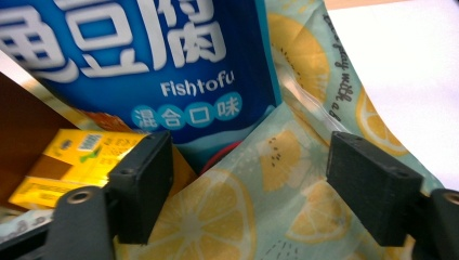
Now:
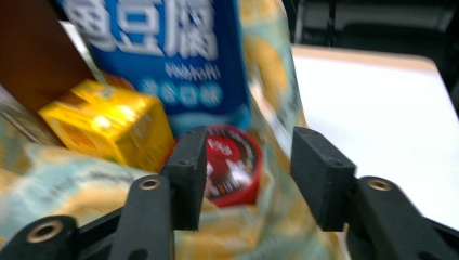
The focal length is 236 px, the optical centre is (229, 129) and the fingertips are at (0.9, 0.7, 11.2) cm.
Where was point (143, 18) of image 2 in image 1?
[106, 26]
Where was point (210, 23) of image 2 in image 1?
[208, 8]
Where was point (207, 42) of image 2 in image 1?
[209, 37]
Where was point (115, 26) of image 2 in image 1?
[71, 47]
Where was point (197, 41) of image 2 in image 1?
[194, 39]
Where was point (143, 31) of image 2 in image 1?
[111, 45]
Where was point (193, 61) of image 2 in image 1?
[194, 68]
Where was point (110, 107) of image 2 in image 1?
[99, 164]
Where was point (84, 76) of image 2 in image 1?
[57, 125]
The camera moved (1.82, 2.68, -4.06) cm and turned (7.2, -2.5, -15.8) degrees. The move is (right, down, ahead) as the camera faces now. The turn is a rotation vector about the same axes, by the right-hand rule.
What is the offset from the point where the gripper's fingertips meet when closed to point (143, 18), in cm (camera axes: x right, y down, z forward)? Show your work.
Match in image 1: (106, 26)
Lens distortion: small
With the camera's turn undone = (106, 26) rotated by (-7.2, 2.5, 15.8) degrees = (151, 35)
Parallax in y = 35 - 18 = 17 px
Pixels from centre = 35 - 129 = -94 px
Depth = (focal length * move down - pixels from centre * move ahead) / parallax = (236 * 2.68 - (-94) * (-4.06)) / 17 = (632.48 - 381.64) / 17 = 250.84 / 17 = 14.8 cm
Right of the camera = (x - centre x) * depth / focal length = (143 - 229) * 14.8 / 236 = -5.4 cm
Down from the camera = (y - centre y) * depth / focal length = (18 - 129) * 14.8 / 236 = -7.0 cm
Offset = (right, down, depth) - fingertips = (-5.4, -7.0, 14.8) - (0.9, 0.7, 11.2) = (-6.3, -7.7, 3.6) cm
Between the fingers? no
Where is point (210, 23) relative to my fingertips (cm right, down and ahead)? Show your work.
Match in image 1: (208, 8)
Lens distortion: small
With the camera's turn undone = (208, 8) rotated by (-7.2, 2.5, 15.8) degrees = (247, 43)
Parallax in x = 247 - 210 = 37 px
Pixels from centre = 247 - 229 = 18 px
Depth = (focal length * move right - pixels from centre * move ahead) / parallax = (236 * 1.82 - 18 * (-4.06)) / 37 = (429.52 - (-73.08)) / 37 = 502.6 / 37 = 13.6 cm
Right of the camera = (x - centre x) * depth / focal length = (210 - 229) * 13.6 / 236 = -1.1 cm
Down from the camera = (y - centre y) * depth / focal length = (23 - 129) * 13.6 / 236 = -6.1 cm
Offset = (right, down, depth) - fingertips = (-1.1, -6.1, 13.6) - (0.9, 0.7, 11.2) = (-2.0, -6.8, 2.4) cm
Between the fingers? no
